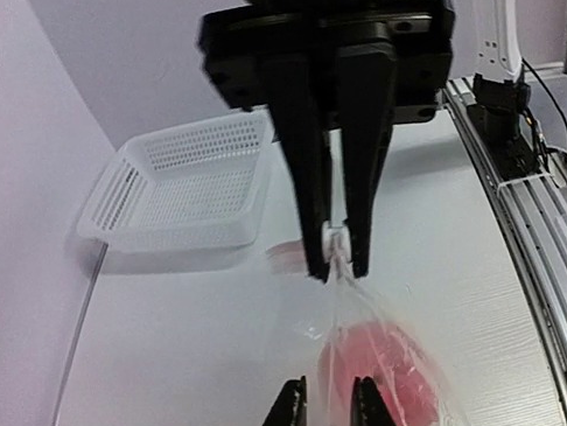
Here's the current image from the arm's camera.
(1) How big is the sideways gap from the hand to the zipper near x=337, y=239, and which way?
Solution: right by 0.3 centimetres
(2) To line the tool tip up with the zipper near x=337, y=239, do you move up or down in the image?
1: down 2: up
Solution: 2: up
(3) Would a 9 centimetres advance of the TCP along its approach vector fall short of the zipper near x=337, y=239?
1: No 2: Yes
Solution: 1: No
